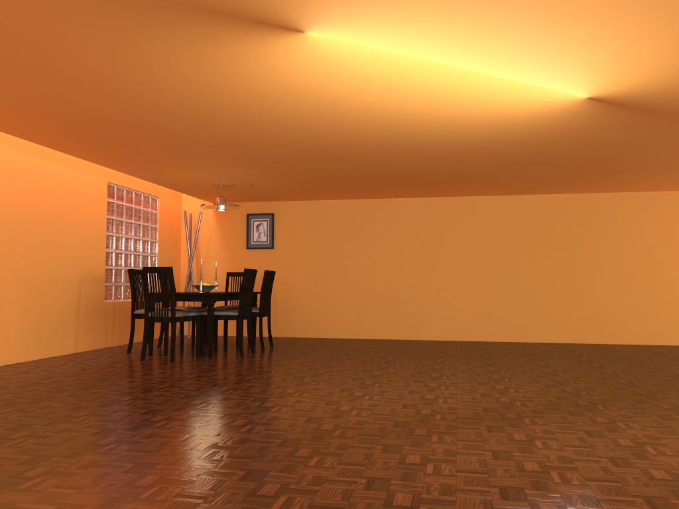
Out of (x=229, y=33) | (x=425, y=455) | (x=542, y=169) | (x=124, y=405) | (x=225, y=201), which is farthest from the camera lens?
(x=225, y=201)

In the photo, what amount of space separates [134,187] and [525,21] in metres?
5.21

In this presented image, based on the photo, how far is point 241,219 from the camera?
7.56 metres

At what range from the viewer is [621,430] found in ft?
8.63

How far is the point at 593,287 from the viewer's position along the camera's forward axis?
21.9ft

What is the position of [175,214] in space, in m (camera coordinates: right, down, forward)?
(-2.11, -0.52, 7.56)

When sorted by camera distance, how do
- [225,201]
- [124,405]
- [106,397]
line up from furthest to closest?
[225,201], [106,397], [124,405]

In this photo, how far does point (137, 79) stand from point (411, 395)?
2.32 meters

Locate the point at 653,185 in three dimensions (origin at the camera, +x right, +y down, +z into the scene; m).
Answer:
(3.31, -0.73, 6.19)

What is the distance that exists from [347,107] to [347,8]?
1.25 metres

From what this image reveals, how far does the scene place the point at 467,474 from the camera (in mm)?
2009

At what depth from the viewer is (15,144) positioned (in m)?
4.83

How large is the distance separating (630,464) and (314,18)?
2072mm

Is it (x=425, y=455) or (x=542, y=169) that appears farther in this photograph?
(x=542, y=169)

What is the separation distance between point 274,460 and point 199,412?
3.07 feet

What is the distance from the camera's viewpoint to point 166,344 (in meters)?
5.39

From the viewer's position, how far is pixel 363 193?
679 centimetres

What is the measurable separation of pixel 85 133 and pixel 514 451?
3.51 m

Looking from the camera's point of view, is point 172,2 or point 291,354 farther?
point 291,354

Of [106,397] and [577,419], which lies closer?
[577,419]

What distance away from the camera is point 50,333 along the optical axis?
523 centimetres

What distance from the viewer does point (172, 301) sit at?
196 inches

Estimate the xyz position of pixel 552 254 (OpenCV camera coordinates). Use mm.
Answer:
(2451, -4, 6782)
